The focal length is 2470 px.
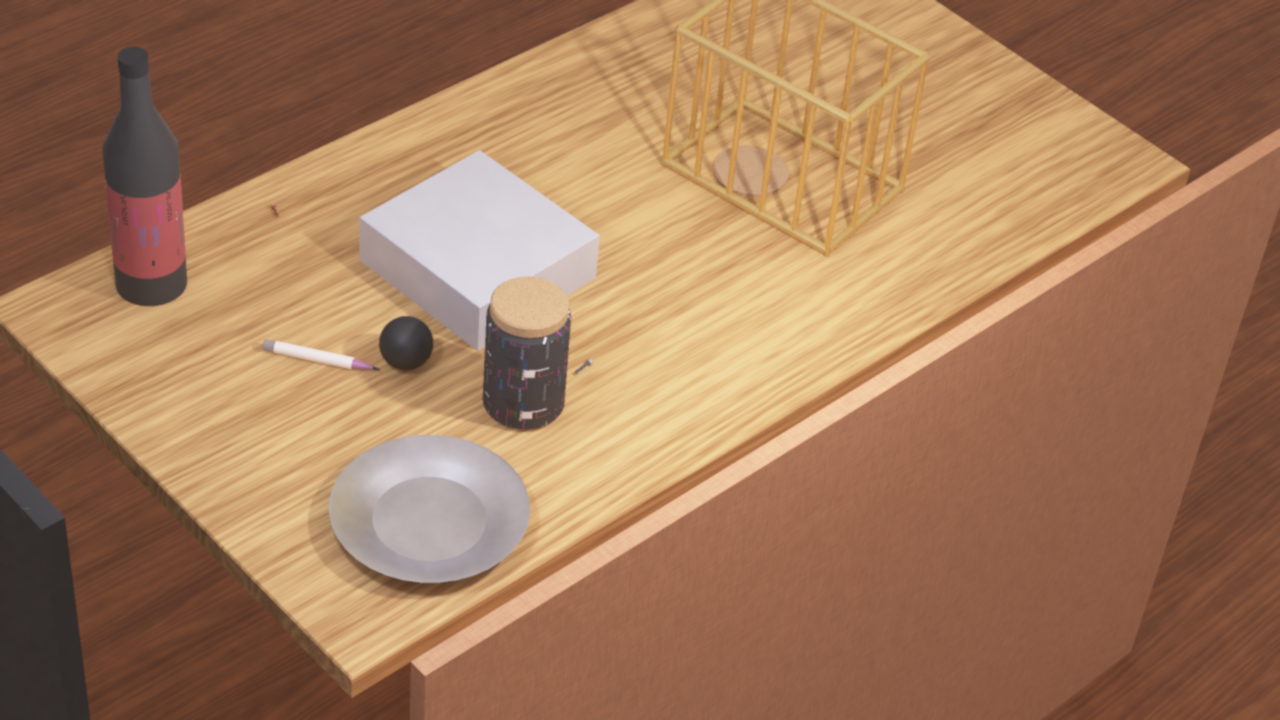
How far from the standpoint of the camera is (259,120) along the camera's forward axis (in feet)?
13.438

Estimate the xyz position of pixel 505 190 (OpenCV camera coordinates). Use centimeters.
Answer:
(-14.7, -18.5, 269.5)

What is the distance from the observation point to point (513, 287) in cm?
246.2

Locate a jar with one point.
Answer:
[526,352]

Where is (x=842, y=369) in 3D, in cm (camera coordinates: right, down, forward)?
(21.5, 1.0, 262.3)

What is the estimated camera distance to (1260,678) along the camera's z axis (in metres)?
3.390

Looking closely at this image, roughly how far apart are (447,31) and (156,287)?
1.795m

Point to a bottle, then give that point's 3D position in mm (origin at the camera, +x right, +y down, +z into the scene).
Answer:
[143,192], at (-503, -170, 2503)

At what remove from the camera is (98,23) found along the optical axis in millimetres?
4252

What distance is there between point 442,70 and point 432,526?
193.9 centimetres

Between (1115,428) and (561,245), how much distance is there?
72.0cm

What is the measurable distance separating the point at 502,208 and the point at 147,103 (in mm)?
413

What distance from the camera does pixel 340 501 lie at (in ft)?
7.902

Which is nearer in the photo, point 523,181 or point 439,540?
point 439,540

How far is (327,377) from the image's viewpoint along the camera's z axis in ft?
8.384

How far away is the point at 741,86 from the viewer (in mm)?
2693

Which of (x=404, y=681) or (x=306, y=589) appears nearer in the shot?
(x=306, y=589)

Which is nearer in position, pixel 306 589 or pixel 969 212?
pixel 306 589

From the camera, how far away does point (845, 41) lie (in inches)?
119.92
